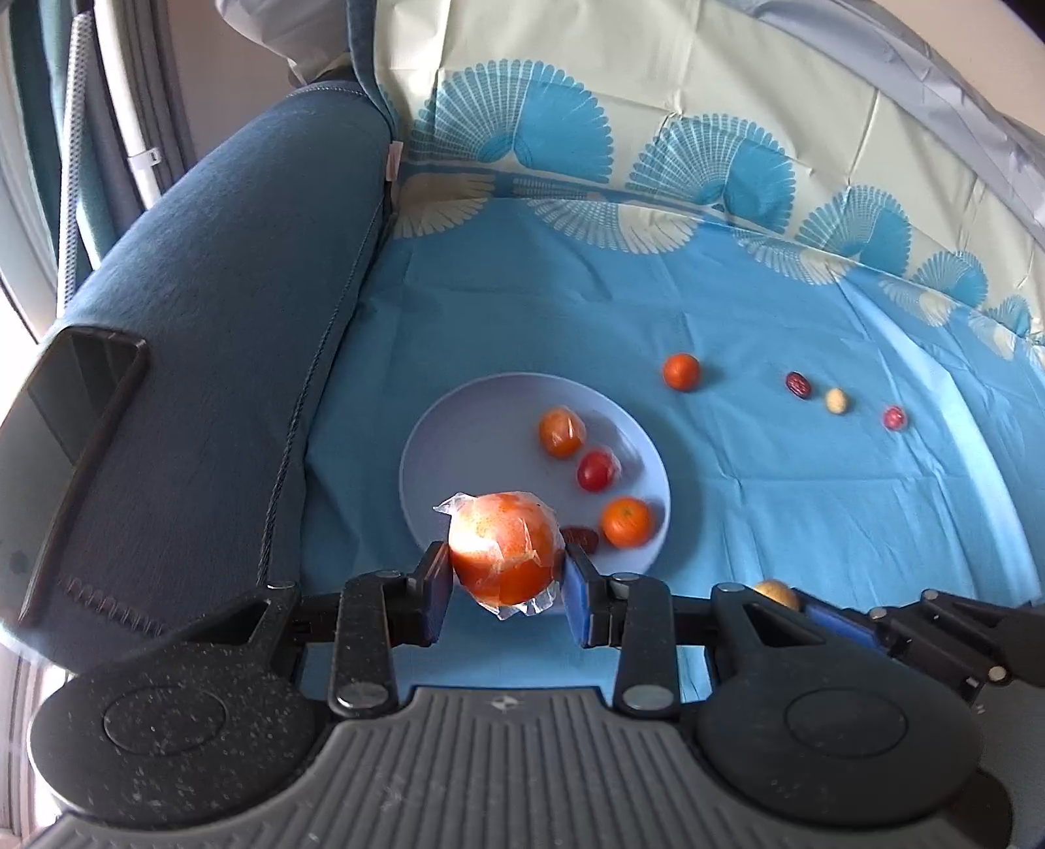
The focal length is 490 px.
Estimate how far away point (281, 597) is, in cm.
8.7
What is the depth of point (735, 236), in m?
0.619
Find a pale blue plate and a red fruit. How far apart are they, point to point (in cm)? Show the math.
Pale blue plate: at (477, 443), depth ≈ 37.7 cm
Red fruit: at (596, 469), depth ≈ 35.9 cm
Difference across the image ≈ 9.2 cm
Depth difference = 37.7 - 35.9 = 1.8 cm
Distance = √(difference across the image² + depth difference²) = √(9.2² + 1.8²) = 9.4 cm
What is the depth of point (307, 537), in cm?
32.0
